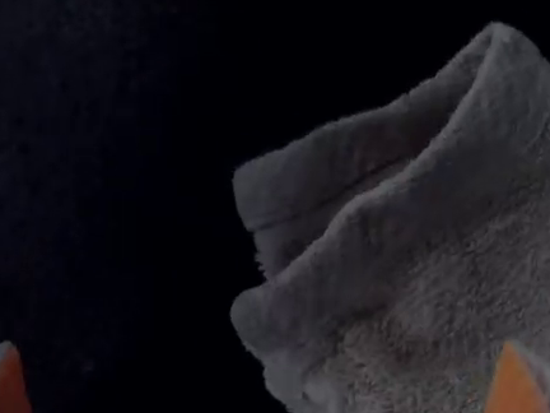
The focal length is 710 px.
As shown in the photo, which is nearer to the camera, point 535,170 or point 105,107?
point 535,170

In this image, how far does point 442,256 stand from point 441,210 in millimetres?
11

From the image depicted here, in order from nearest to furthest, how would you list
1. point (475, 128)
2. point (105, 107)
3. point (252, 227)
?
point (475, 128) → point (252, 227) → point (105, 107)

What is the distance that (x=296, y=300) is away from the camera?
0.138 metres

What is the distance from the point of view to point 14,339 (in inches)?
9.64

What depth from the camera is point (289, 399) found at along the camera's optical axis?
0.152 meters

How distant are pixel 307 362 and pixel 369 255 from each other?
0.090 feet

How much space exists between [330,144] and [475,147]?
3.2 cm

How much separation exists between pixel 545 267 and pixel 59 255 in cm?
17.4

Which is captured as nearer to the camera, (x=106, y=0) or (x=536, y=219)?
(x=536, y=219)

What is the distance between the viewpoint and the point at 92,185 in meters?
0.251

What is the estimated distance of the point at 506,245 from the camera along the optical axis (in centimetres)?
14.0

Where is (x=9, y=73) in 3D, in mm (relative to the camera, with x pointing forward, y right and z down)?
(295, -120, -62)

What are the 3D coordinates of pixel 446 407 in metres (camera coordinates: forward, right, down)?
(0.138, 0.036, 0.041)

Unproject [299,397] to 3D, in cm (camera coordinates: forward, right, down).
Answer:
(14.9, 0.6, 4.1)

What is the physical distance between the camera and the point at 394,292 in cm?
14.2

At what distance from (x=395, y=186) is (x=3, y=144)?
0.206m

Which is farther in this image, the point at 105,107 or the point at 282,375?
the point at 105,107

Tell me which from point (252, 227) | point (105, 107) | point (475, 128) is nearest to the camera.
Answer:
point (475, 128)

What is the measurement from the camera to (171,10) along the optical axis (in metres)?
0.264

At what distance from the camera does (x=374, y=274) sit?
138 millimetres

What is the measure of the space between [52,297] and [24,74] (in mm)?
108

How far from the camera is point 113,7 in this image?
0.278m
